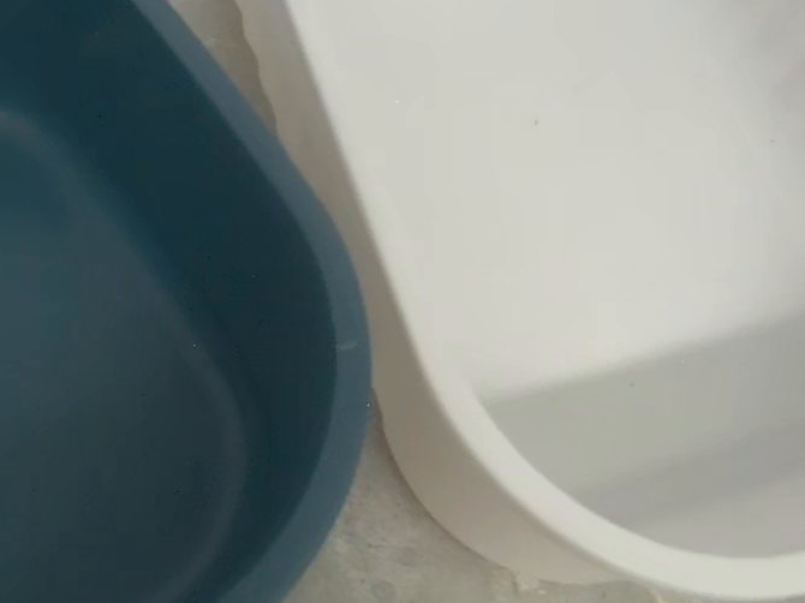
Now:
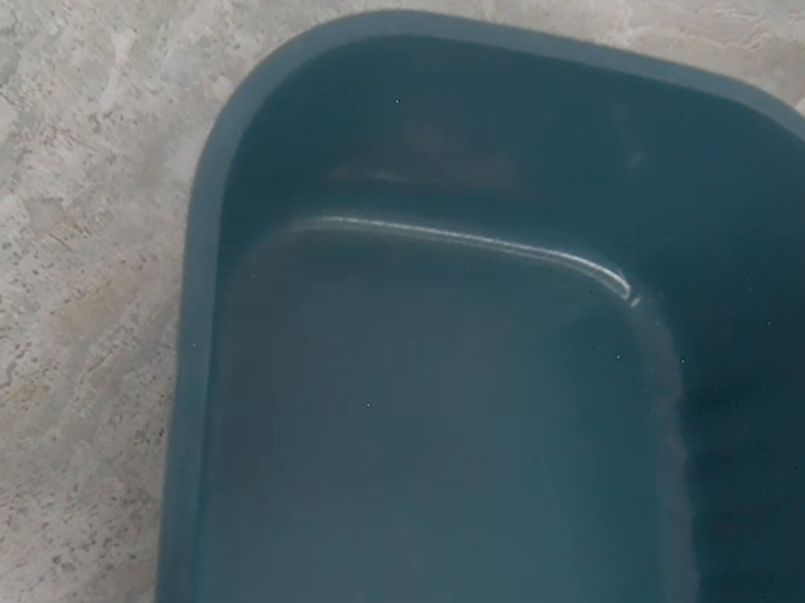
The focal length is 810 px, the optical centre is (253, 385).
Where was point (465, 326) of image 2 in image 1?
out of view
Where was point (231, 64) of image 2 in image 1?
out of view
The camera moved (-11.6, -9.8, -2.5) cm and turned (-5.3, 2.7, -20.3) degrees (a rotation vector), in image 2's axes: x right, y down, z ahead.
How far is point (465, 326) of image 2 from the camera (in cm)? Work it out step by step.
Match in image 1: out of view, so can't triangulate
Depth ≈ 22.2 cm
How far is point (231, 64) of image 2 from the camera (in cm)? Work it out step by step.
Match in image 1: out of view, so can't triangulate
Depth ≈ 23.0 cm
